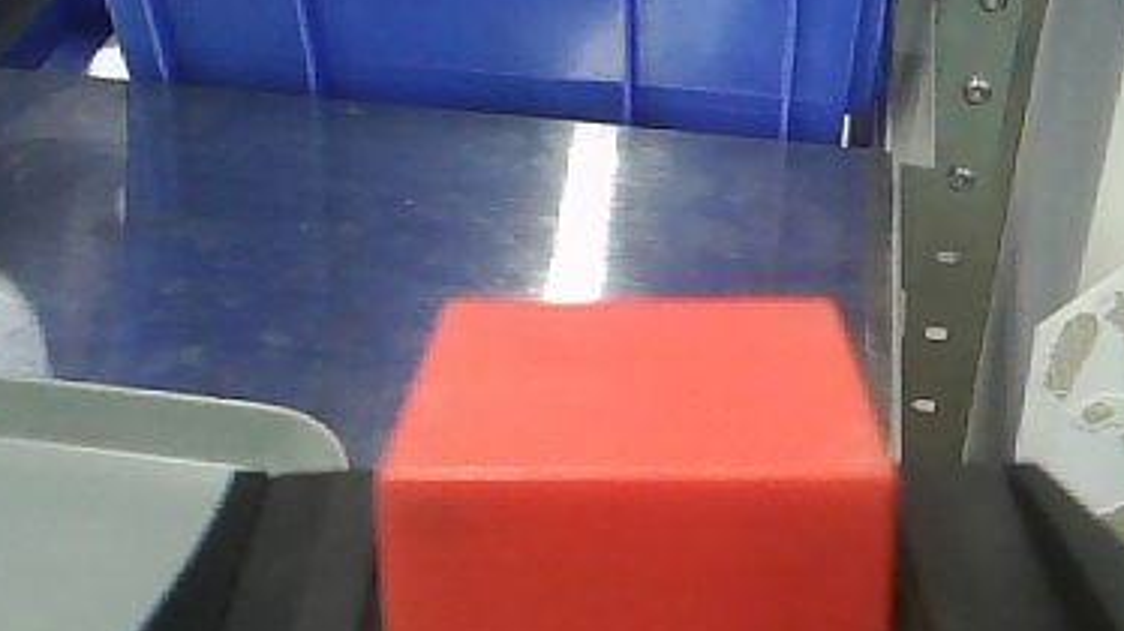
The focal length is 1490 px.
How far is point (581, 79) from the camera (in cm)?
60.4
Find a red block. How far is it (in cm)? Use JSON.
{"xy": [635, 548], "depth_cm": 9.5}
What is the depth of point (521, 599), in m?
0.096
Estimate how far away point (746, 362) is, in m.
0.107
